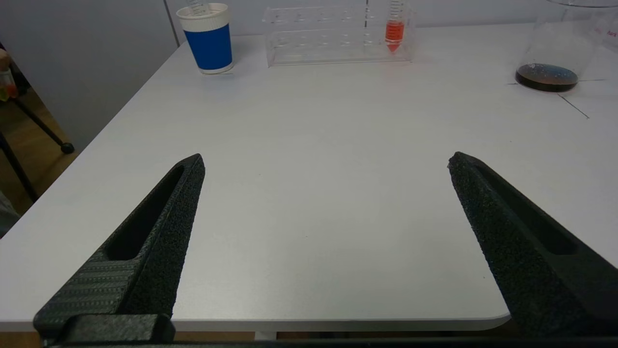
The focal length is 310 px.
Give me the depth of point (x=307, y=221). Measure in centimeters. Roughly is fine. 27 cm or so.
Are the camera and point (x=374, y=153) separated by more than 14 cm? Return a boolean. true
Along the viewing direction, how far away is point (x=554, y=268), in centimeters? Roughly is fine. It's roughly 7 cm from the lens.
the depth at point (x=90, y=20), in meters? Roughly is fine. Roughly 0.68 m from the viewpoint.
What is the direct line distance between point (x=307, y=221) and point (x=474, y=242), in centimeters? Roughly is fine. That's roughly 13 cm.
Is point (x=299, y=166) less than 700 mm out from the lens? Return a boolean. true
